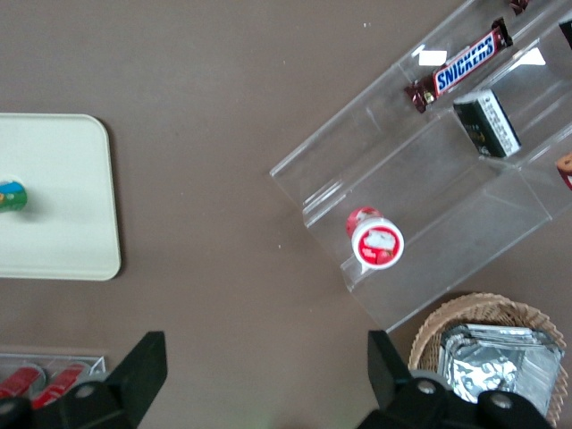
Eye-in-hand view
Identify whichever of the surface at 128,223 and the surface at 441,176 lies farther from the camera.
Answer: the surface at 128,223
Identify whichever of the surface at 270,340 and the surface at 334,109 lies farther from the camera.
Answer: the surface at 270,340
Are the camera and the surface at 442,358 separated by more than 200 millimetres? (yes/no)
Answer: yes
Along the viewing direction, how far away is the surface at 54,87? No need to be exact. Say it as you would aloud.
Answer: five hundred thirteen millimetres
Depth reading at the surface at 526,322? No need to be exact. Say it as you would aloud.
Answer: five hundred twenty-six millimetres
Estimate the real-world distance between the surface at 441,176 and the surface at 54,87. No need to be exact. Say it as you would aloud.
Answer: five hundred seventy-four millimetres
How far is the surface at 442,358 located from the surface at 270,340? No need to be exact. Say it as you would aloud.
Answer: two hundred seventy-seven millimetres
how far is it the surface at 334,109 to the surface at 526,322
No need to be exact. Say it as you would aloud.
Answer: four hundred forty millimetres
